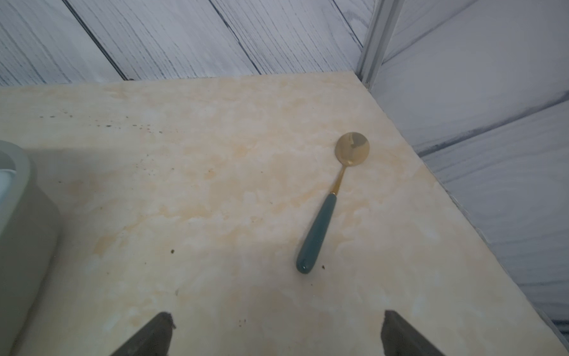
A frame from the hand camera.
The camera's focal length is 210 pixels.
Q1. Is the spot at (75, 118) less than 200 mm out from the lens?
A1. No

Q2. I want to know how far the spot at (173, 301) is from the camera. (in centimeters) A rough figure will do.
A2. Looks like 16 cm.

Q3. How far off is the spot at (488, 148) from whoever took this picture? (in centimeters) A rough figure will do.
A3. Its depth is about 26 cm.

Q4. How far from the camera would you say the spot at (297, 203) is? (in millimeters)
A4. Roughly 223 mm from the viewpoint.

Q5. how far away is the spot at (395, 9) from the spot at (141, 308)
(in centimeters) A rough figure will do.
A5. About 48 cm apart.

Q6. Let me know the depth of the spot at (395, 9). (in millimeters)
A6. Around 356 mm.

